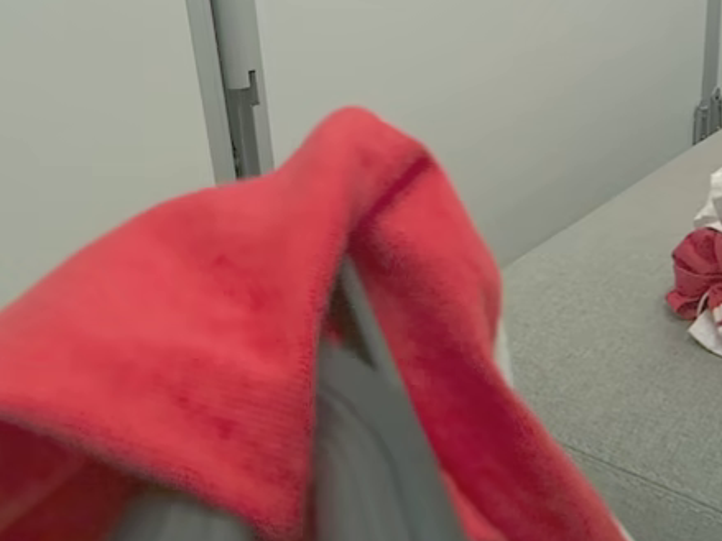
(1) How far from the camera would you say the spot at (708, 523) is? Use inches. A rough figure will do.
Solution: About 17in
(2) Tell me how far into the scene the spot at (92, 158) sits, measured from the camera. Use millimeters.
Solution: About 647mm
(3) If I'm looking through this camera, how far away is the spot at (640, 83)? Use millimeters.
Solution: About 1330mm
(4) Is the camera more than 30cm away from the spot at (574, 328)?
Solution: Yep
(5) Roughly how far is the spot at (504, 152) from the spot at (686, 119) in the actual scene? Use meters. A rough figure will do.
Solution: About 0.58m
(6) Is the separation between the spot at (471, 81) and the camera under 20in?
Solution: Nope
